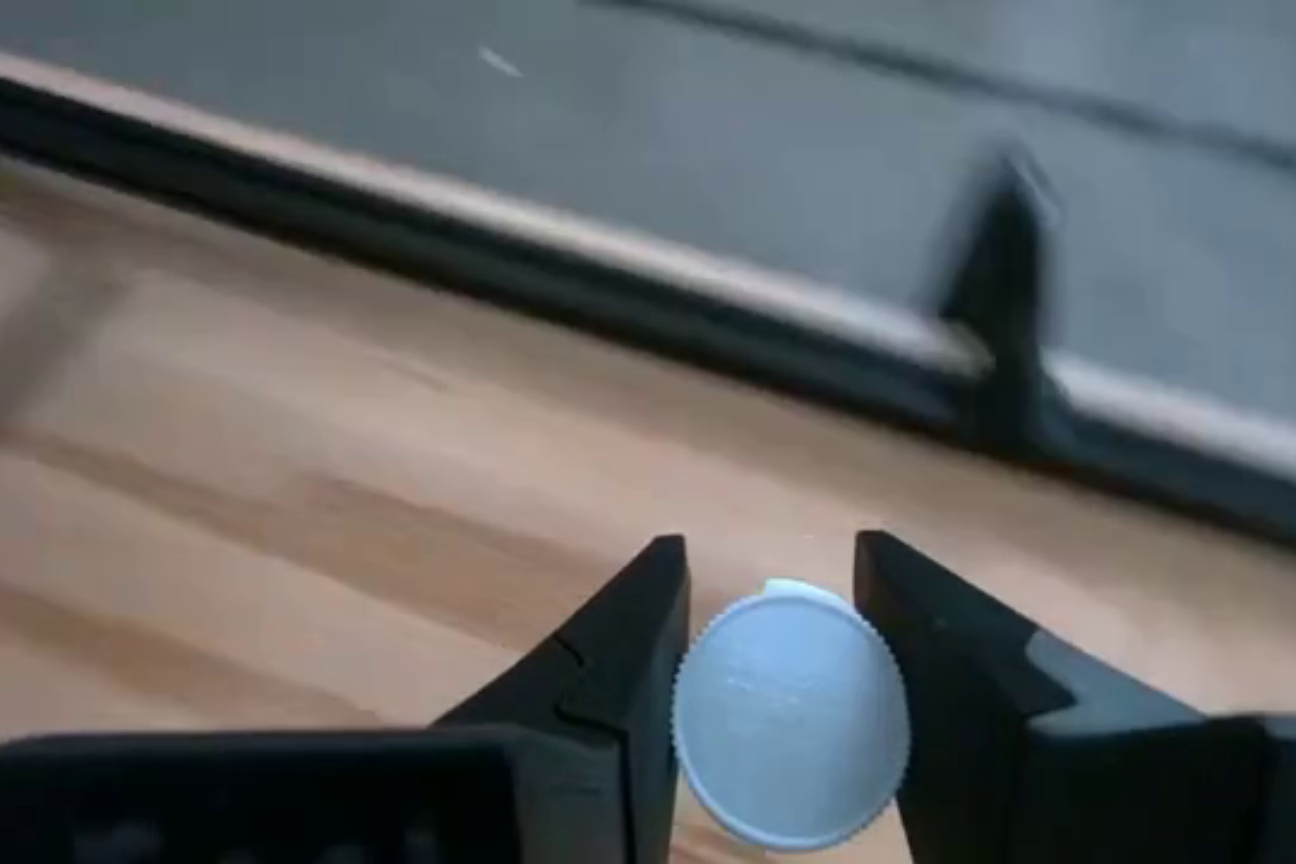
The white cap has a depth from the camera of 80 mm.
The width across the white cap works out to 25 mm.
